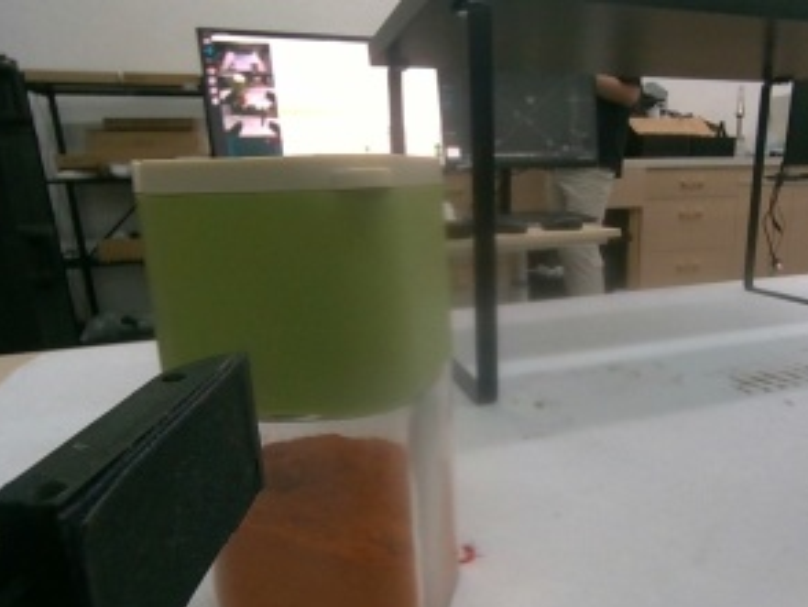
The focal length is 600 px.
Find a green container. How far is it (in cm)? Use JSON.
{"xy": [298, 273], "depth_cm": 11.6}
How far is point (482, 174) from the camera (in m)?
0.287
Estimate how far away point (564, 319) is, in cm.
50.1
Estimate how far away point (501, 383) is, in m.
0.352
